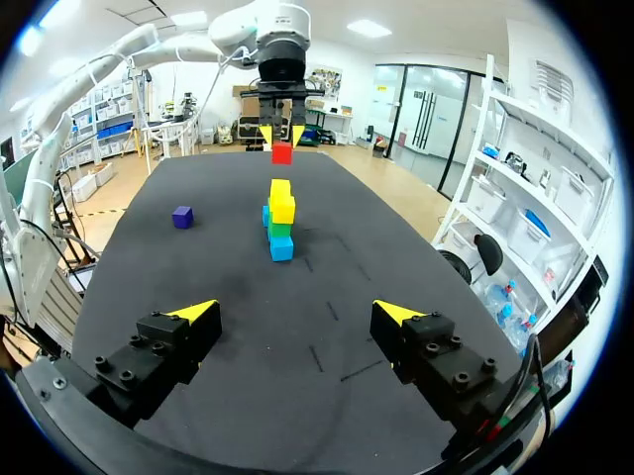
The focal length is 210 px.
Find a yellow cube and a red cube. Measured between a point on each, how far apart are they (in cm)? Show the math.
Yellow cube: at (282, 205), depth ≈ 28.9 cm
Red cube: at (282, 148), depth ≈ 29.9 cm
Gap in the image plane ≈ 8.8 cm
Depth gap = 29.9 − 28.9 = 1.0 cm
Straight-line distance = √(gap in the image plane² + depth gap²) = √(8.8² + 1.0²) = 8.9 cm
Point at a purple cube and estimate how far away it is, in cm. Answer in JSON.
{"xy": [183, 215], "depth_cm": 33.7}
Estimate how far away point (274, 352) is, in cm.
20.3
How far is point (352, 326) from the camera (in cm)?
24.2
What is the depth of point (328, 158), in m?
0.805
